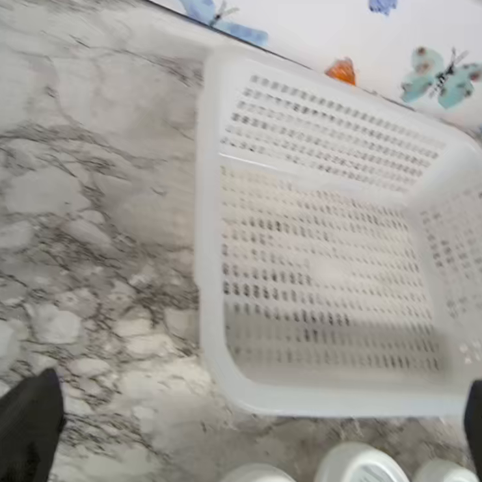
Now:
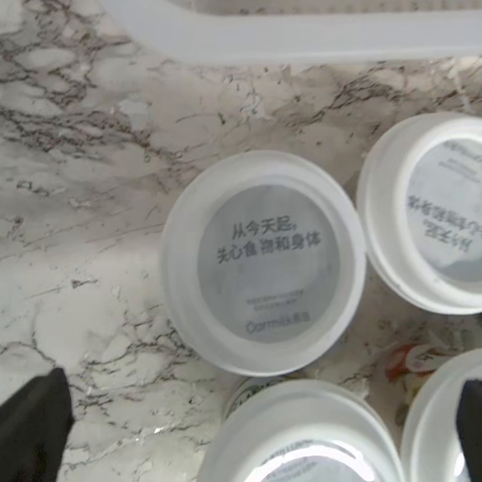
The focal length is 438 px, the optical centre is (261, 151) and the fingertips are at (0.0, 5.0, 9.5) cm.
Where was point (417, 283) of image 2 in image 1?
out of view
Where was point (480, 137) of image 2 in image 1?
[380, 464]
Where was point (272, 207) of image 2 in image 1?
out of view
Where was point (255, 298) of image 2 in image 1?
out of view
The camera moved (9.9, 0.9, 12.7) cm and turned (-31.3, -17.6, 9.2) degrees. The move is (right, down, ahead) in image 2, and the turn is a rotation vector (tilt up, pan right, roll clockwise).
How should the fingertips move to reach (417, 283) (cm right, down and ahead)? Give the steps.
In image 1: out of view, so can't triangulate
Estimated depth ≈ 15.2 cm
Right of the camera ≈ 5.4 cm
Down from the camera ≈ 4.3 cm
From the fingertips = (right, down, depth) − fingertips = (5.4, 4.3, 15.2) − (0.0, 5.0, 9.5) = (5.4, -0.7, 5.7) cm
Is that point where the fingertips would close? no
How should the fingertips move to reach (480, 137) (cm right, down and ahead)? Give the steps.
In image 1: (380, 464)
Lens distortion: small
Corrected for the turn = (380, 464) rotated by (31.3, 17.6, -9.2) degrees = (534, 172)
Disparity in x = 534 − 480 = 54 px
Pixels from centre = 534 − 261 = 273 px
Depth = (focal length × move right − pixels from centre × move ahead) ÷ disparity = (438 × 9.9 − 273 × 12.7) ÷ 54 = (4336.2 − 3467.1) ÷ 54 = 869.1 ÷ 54 = 16.1 cm
Right of the camera = (x − centre x) × depth ÷ focal length = (480 − 261) × 16.1 ÷ 438 = 8.1 cm
Down from the camera = (y − centre y) × depth ÷ focal length = (137 − 151) × 16.1 ÷ 438 = -0.5 cm
From the fingertips = (right, down, depth) − fingertips = (8.1, -0.5, 16.1) − (0.0, 5.0, 9.5) = (8.1, -5.5, 6.6) cm
Is that point where the fingertips would close? no
